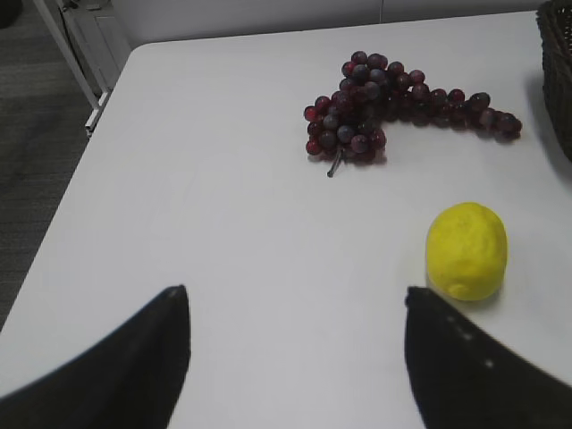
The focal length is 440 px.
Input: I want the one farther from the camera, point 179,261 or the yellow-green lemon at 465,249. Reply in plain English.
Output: Point 179,261 is the more distant one.
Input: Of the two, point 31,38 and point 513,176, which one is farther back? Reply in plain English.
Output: Point 31,38 is the more distant one.
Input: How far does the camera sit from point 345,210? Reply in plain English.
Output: 398mm.
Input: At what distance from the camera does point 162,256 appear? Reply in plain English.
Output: Around 380mm.
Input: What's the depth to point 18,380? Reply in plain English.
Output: It's roughly 325mm from the lens.
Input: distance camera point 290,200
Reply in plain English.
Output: Close to 409mm.
